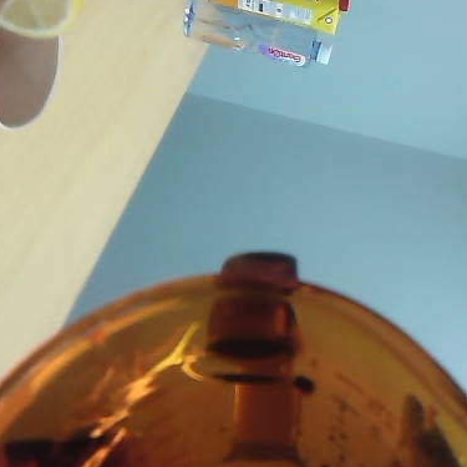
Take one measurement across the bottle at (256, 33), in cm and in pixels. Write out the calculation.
Physical size ≈ 5.9 cm
Opposite edges: (252, 52), (261, 17)
Apparent size = √((261 − 252)² + (52 − 17)²) = 36 px
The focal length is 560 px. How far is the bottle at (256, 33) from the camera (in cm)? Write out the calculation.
Depth = focal length × physical size ÷ apparent size = 560 × 5.9 ÷ 36 = 91.8 cm
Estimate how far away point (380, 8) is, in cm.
221.7
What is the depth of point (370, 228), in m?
2.397
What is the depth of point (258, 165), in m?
2.517
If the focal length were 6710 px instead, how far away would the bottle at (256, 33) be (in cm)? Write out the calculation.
Depth = focal length × physical size ÷ apparent size = 6710 × 5.9 ÷ 36 = 1099.7 cm
